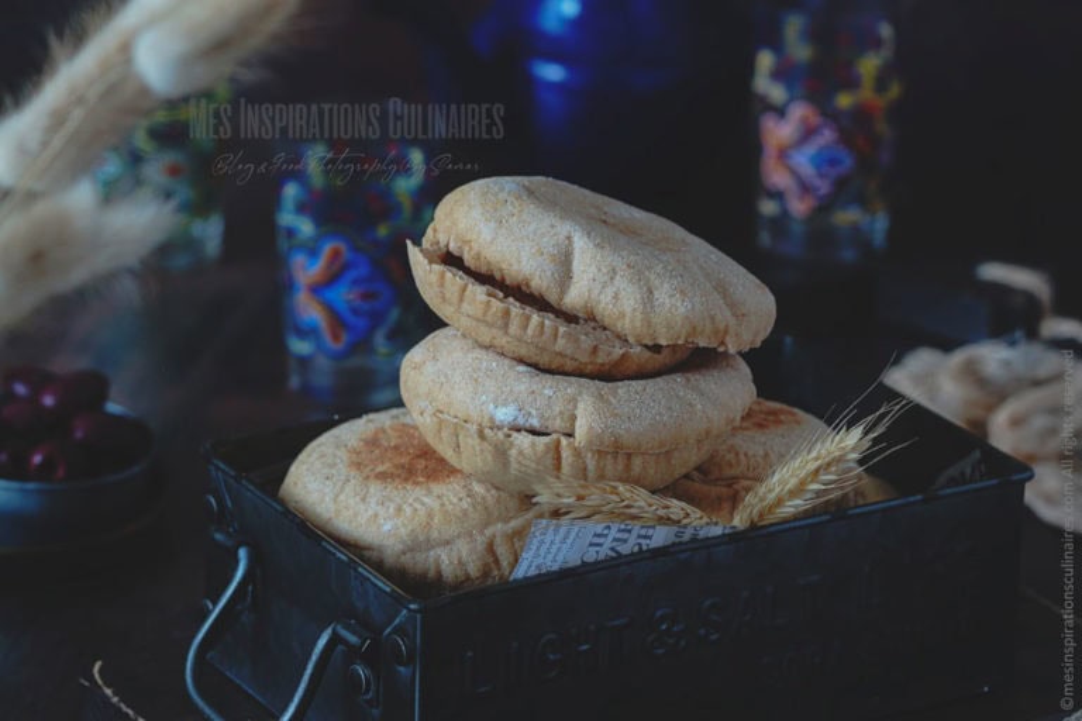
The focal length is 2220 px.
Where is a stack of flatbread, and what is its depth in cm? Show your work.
Position in the image: (552, 385)
Opposite edges: (303, 516), (751, 275)
Span in pixels = √((751 - 303)² + (516 - 275)²) = 509 px
Physical span ≈ 15.6 cm
Depth = focal length · physical span / span in pixels = 2220 · 15.6 / 509 = 68.0 cm
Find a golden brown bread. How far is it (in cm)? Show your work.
Position in the image: (582, 279)
Opposite edges: (413, 248), (771, 321)
Span in pixels = √((771 - 413)² + (321 - 248)²) = 365 px
Physical span ≈ 11.1 cm
Depth = focal length · physical span / span in pixels = 2220 · 11.1 / 365 = 67.5 cm
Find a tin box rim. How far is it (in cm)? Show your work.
Position in the image: (727, 538)
Opposite edges: (214, 465), (1031, 476)
Span in pixels = √((1031 - 214)² + (476 - 465)²) = 817 px
Physical span ≈ 26.6 cm
Depth = focal length · physical span / span in pixels = 2220 · 26.6 / 817 = 72.3 cm
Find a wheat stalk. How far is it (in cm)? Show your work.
Position in the image: (616, 504)
Opposite edges: (534, 496), (716, 521)
Span in pixels = √((716 - 534)² + (521 - 496)²) = 184 px
Physical span ≈ 5.5 cm
Depth = focal length · physical span / span in pixels = 2220 · 5.5 / 184 = 66.4 cm
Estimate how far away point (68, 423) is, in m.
0.862
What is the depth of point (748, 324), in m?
0.693
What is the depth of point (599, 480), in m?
0.672
